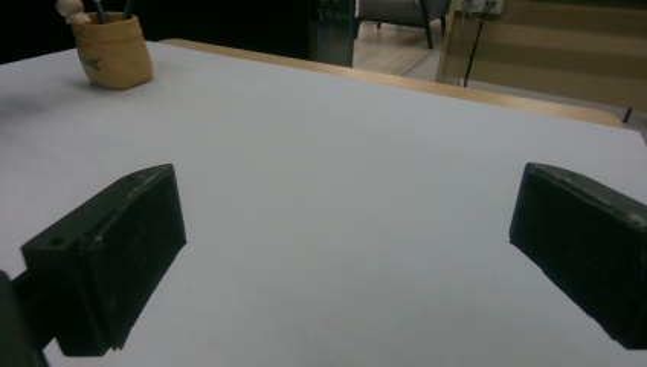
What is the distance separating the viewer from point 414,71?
265.5 cm

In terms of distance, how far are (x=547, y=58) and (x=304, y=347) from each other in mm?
1545

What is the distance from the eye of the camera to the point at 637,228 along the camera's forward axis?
0.061 meters

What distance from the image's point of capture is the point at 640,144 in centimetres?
30.1

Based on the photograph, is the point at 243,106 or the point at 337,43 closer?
the point at 243,106

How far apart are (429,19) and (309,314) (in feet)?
11.846

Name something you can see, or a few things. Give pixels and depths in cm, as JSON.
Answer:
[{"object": "cup", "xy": [110, 51], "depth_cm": 38.9}]

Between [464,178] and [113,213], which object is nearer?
[113,213]

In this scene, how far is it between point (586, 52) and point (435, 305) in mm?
1491

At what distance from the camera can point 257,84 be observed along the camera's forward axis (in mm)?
432

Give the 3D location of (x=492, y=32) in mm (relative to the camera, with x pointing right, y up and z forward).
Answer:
(683, 607, 1332)

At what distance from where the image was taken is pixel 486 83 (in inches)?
58.08

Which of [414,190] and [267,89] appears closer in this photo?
[414,190]

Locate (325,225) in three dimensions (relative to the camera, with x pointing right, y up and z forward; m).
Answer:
(0.002, -0.028, 0.221)

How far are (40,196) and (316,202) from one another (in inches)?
8.17

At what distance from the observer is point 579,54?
122.9 cm

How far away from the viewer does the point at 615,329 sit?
0.066m

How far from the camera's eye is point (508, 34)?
130.3 centimetres
